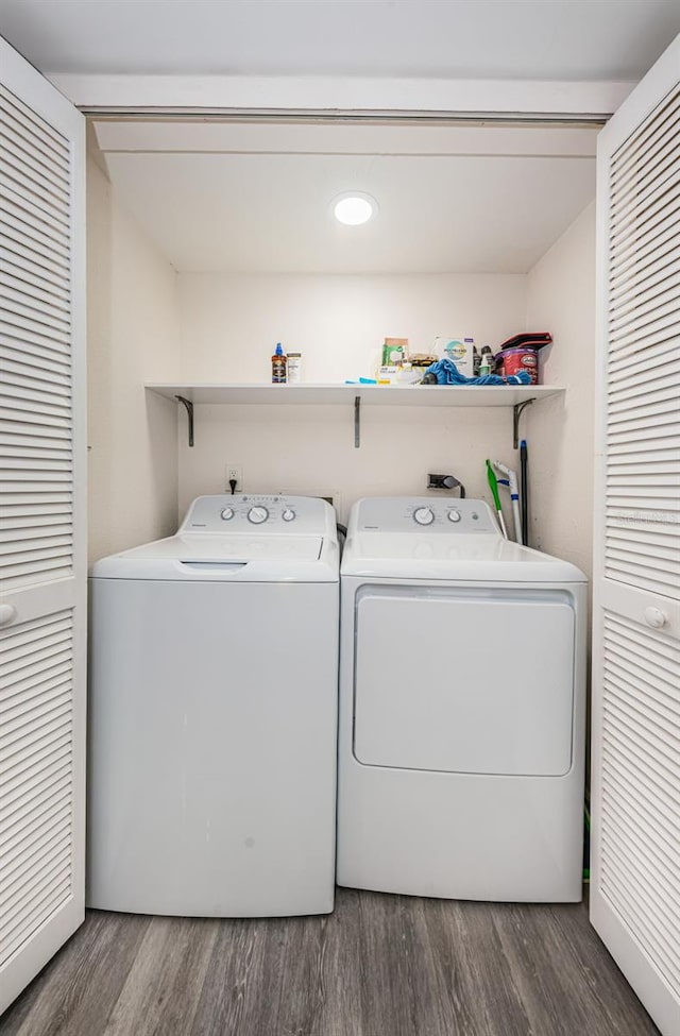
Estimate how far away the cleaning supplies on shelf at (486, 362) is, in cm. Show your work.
Edge pixels: (487, 345), (484, 375)
Real size: about 13.0 cm
Size in the image = sqrt((487 - 484)^2 + (375 - 345)^2) = 30 px
Focal length: about 460 px
Depth = focal length * real size / size in the image = 460 * 13.0 / 30 = 199.3 cm
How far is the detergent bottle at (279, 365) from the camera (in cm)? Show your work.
Edge pixels: (279, 342), (279, 384)
Real size: about 17.2 cm
Size in the image = 384 - 342 = 42 px
Depth = focal length * real size / size in the image = 460 * 17.2 / 42 = 188.4 cm
